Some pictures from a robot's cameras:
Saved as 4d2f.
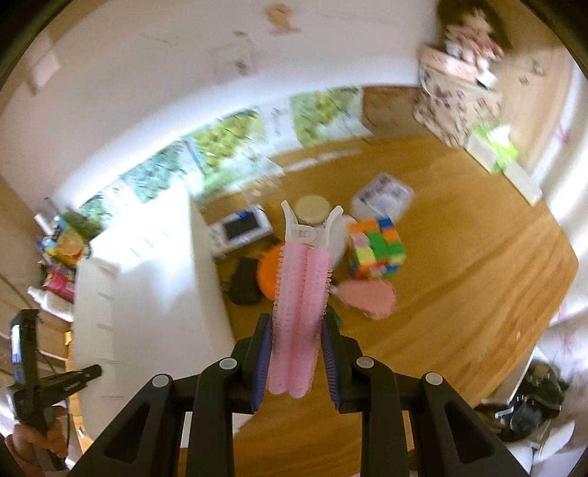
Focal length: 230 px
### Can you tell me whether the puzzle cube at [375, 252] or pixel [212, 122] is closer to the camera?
The puzzle cube at [375, 252].

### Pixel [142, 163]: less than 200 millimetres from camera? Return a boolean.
False

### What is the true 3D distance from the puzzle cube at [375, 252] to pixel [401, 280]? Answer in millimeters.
70 millimetres.

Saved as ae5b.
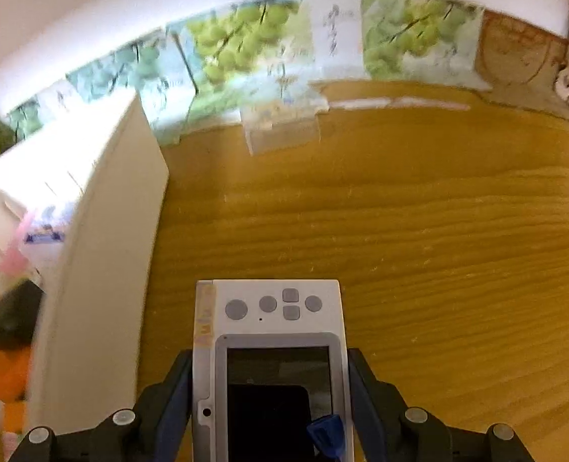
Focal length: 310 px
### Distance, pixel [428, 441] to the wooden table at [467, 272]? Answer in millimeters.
143 millimetres.

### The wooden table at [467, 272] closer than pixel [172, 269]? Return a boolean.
True

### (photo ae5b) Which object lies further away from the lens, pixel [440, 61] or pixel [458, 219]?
Pixel [440, 61].

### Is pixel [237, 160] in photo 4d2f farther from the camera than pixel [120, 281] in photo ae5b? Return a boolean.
True

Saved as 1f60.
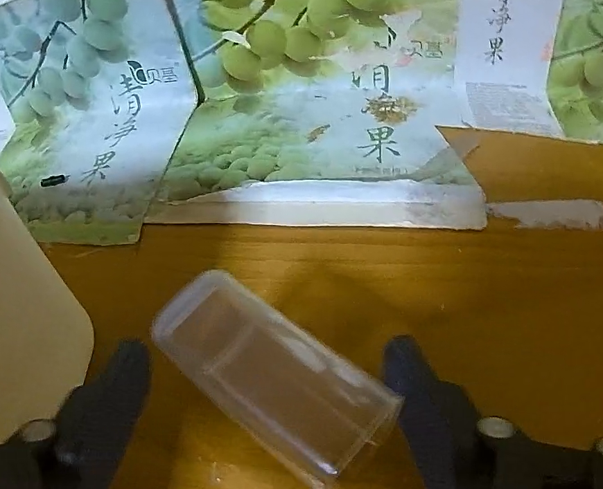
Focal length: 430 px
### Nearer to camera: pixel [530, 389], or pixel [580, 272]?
Pixel [530, 389].

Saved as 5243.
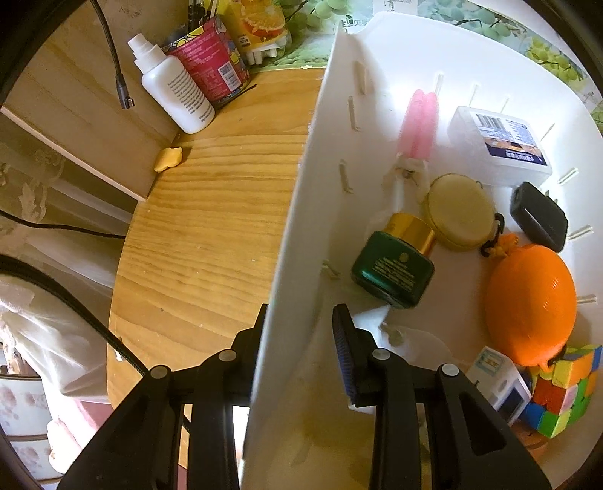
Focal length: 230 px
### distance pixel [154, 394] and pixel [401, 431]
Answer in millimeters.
72 millimetres.

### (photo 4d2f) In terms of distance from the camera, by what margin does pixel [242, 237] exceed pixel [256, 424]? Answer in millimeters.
113 millimetres.

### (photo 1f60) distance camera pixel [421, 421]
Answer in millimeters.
89 millimetres.

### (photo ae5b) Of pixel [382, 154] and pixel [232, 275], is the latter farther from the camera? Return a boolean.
False

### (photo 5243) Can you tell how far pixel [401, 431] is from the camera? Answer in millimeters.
42 millimetres.

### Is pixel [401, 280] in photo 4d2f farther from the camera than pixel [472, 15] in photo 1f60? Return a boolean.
True

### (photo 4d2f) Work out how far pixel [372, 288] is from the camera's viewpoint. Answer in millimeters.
248 millimetres.

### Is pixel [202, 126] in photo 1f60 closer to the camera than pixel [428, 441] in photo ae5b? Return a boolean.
False

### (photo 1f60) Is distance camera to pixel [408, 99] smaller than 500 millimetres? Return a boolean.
True

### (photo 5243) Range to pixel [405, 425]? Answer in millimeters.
44 millimetres.

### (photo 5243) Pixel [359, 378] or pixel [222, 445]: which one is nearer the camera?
Pixel [222, 445].

